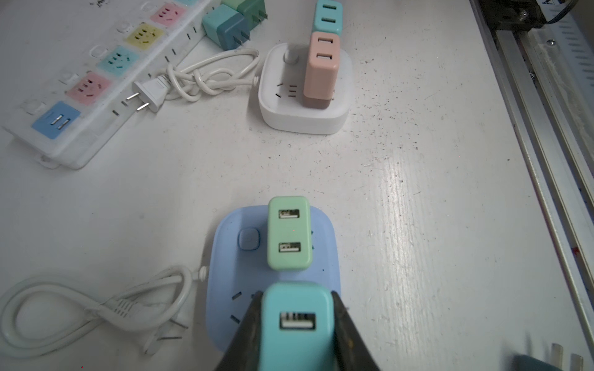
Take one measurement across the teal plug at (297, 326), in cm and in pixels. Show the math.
Real size ≈ 2.5 cm
Endpoints: (261, 326), (334, 326)
Size in pixels = 334 - 261 = 73 px
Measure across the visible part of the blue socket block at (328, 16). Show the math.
Real size ≈ 2.5 cm
Endpoints: (314, 14), (342, 19)
Size in pixels = √((342 - 314)² + (19 - 14)²) = 28 px
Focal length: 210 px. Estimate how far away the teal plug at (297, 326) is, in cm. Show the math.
Distance from the camera = focal length × real size / size in pixels = 210 × 2.5 / 73 = 7.2 cm
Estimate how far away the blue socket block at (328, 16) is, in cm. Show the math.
Distance from the camera = focal length × real size / size in pixels = 210 × 2.5 / 28 = 18.8 cm
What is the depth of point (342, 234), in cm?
19.5
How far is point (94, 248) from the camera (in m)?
0.19
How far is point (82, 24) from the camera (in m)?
0.30
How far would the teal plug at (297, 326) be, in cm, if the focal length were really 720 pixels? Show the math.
Distance from the camera = focal length × real size / size in pixels = 720 × 2.5 / 73 = 24.7 cm
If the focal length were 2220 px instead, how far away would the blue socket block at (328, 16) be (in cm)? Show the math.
Distance from the camera = focal length × real size / size in pixels = 2220 × 2.5 / 28 = 198.2 cm
